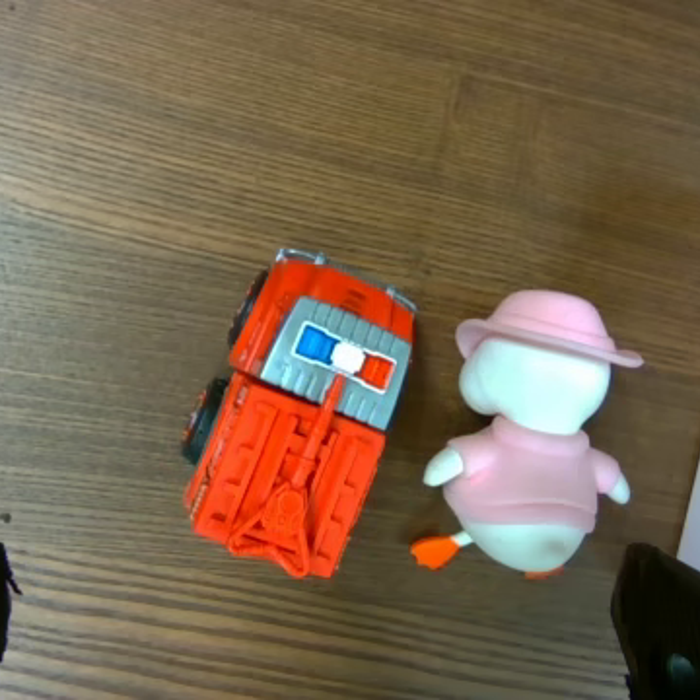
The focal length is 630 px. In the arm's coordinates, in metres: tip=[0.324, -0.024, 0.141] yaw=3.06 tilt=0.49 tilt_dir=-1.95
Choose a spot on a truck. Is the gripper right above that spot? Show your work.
Truck: pixel (282, 444)
Where the gripper would land: (265, 472)
Gap right in the image ≈ 0.005 m
Gap up in the image ≈ 0.008 m
Image right, in the arm's axes = (cos(yaw), sin(yaw)) = (cos(3.06), sin(3.06)) = (-0.997, 0.082)
Image up, in the arm's axes = (-sin(yaw), cos(yaw)) = (-0.082, -0.997)
Move = gap right * image right + gap up * image up = 0.005 * (-0.997, 0.082) + 0.008 * (-0.082, -0.997) = (-0.006, -0.008) m
New position = tip + move = (0.324, -0.024) + (-0.006, -0.008) = (0.318, -0.032) m
Distance to move = sqrt((-0.006)^2 + (-0.008)^2) = 0.010 m
Lined up (within 0.02 m)? 0.010 < 0.02, so yes
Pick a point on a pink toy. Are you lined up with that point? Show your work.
Pink toy: pixel (524, 475)
Where the gripper would land: (265, 472)
Gap right in the image ≈ 0.093 m
Gap up in the image ≈ -0.007 m
Image right, in the arm's axes = (cos(yaw), sin(yaw)) = (cos(3.06), sin(3.06)) = (-0.997, 0.082)
Image up, in the arm's axes = (-sin(yaw), cos(yaw)) = (-0.082, -0.997)
Move = gap right * image right + gap up * image up = 0.093 * (-0.997, 0.082) + (-0.007) * (-0.082, -0.997) = (-0.092, 0.015) m
New position = tip + move = (0.324, -0.024) + (-0.092, 0.015) = (0.232, -0.009) m
Distance to move = sqrt((-0.092)^2 + 0.015^2) = 0.093 m
Lined up (within 0.02 m)? 0.093 >= 0.02, so no
